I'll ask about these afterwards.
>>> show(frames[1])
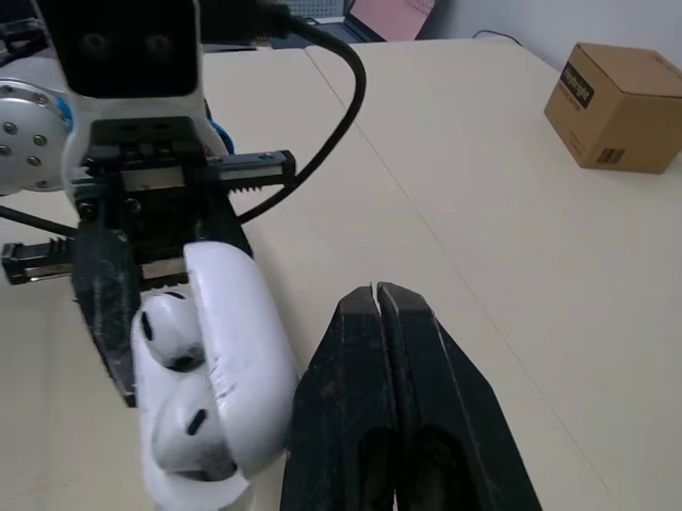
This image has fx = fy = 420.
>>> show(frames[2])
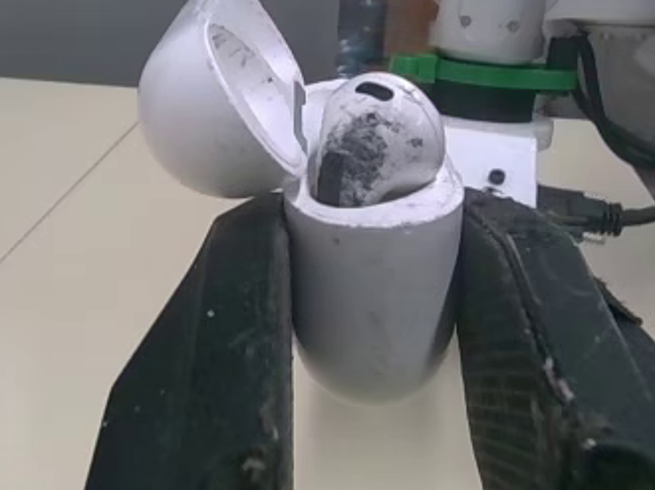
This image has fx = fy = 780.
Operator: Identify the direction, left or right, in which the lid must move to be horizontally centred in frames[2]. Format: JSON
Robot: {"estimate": "right"}
